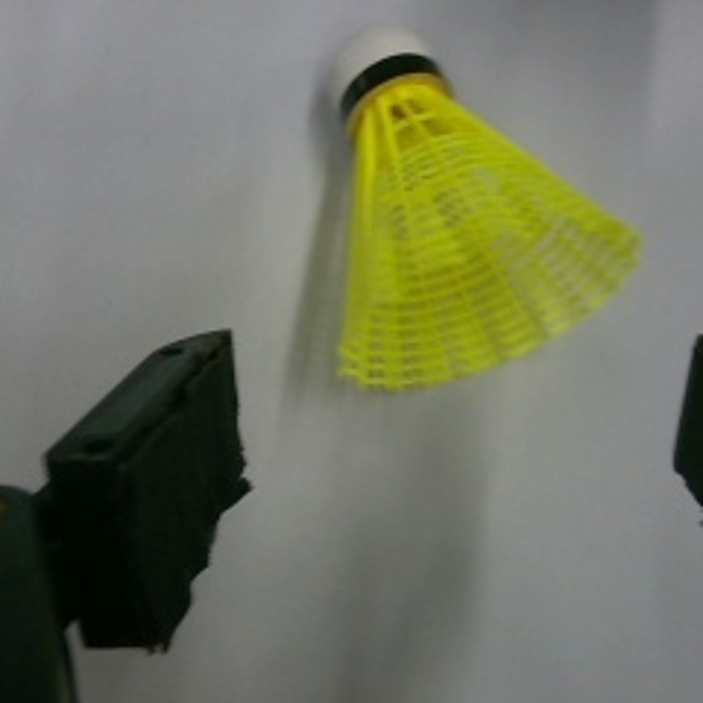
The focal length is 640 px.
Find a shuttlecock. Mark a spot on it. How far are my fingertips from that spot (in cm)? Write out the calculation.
Where the fingertips would meet: pixel (459, 388), depth ≈ 11.2 cm
Shuttlecock: pixel (490, 256), depth ≈ 14.6 cm
Ahead = object depth − fingertip depth = 14.6 − 11.2 = 3.4 cm
Right of the fingertips ≈ 1.0 cm
Down from the fingertips ≈ -2.8 cm
Straight-line distance = √(ahead² + right² + down²) = √(3.4² + 1.0² + (-2.8)²) = 4.5 cm
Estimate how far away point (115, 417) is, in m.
0.073
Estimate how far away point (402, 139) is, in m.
0.138
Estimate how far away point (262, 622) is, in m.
0.147
